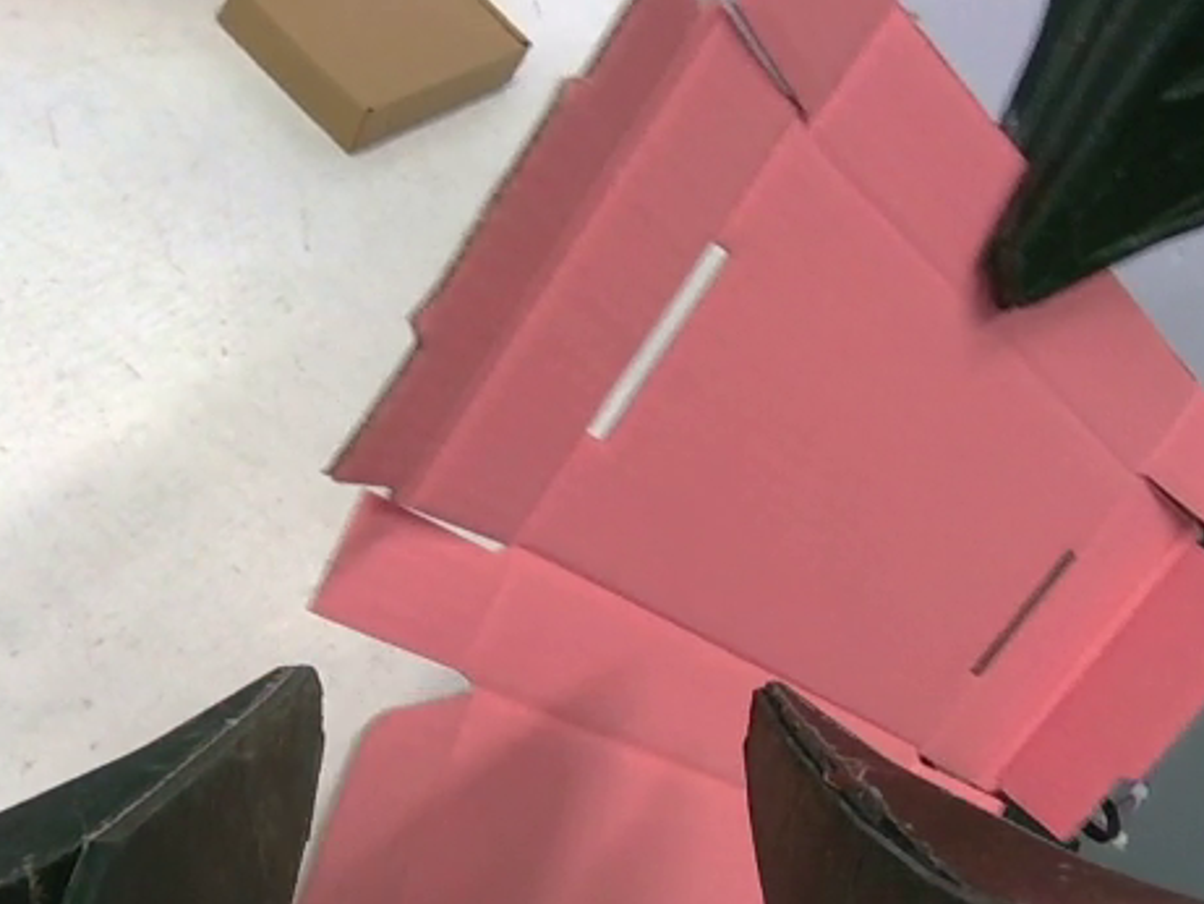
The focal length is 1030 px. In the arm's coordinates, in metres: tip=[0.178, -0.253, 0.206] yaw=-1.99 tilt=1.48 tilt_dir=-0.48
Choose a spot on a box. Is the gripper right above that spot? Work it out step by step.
Box: pixel (374, 35)
Where the gripper would land: (463, 754)
Offset right in the image: about -0.015 m
Offset up in the image: about 0.398 m
Image right, in the arm's axes = (cos(yaw), sin(yaw)) = (cos(-1.99), sin(-1.99)) = (-0.407, -0.913)
Image up, in the arm's axes = (-sin(yaw), cos(yaw)) = (0.913, -0.407)
Move = offset right * image right + offset up * image up = -0.015 * (-0.407, -0.913) + 0.398 * (0.913, -0.407) = (0.369, -0.148) m
New position = tip + move = (0.178, -0.253) + (0.369, -0.148) = (0.547, -0.401) m
Distance to move = sqrt(0.369^2 + (-0.148)^2) = 0.398 m
Lined up (within 0.02 m)? 0.398 >= 0.02, so no
